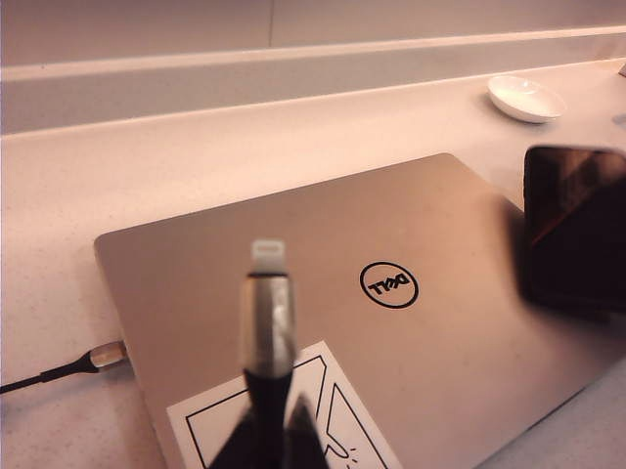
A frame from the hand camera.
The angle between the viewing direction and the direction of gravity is 46 degrees.
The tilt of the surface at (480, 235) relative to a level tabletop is 1 degree.
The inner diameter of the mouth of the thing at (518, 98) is 9 cm.
